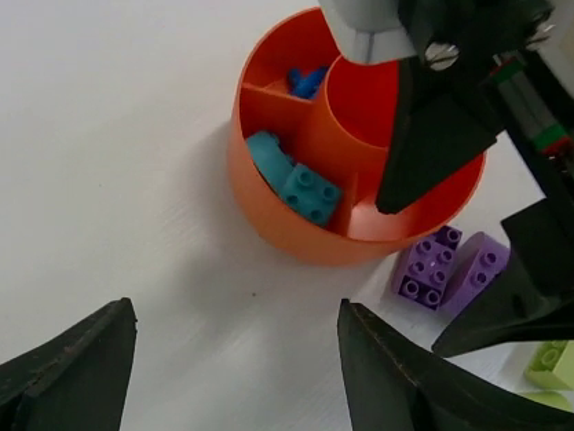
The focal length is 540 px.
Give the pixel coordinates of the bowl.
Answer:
[288, 227]

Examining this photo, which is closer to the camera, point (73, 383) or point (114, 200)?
point (73, 383)

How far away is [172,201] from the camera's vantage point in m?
0.37

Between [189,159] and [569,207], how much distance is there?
0.29m

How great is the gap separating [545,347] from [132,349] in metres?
0.33

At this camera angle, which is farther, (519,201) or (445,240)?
(519,201)

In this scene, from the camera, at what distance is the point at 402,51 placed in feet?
0.39

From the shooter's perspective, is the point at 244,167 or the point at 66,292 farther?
the point at 66,292

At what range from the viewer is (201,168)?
1.244 ft

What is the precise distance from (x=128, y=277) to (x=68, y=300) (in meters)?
0.04

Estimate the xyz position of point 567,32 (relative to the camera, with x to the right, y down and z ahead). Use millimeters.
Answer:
(63, -41, 126)

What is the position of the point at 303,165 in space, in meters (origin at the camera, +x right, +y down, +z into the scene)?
(0.009, -0.029, 0.321)

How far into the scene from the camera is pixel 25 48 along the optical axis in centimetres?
37.9

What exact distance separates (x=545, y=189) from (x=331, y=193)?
184 mm

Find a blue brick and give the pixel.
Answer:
[307, 79]

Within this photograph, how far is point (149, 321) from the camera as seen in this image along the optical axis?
341 mm

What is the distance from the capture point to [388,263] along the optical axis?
0.39 metres

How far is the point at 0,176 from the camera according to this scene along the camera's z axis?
0.35m

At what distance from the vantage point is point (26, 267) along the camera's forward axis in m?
0.34
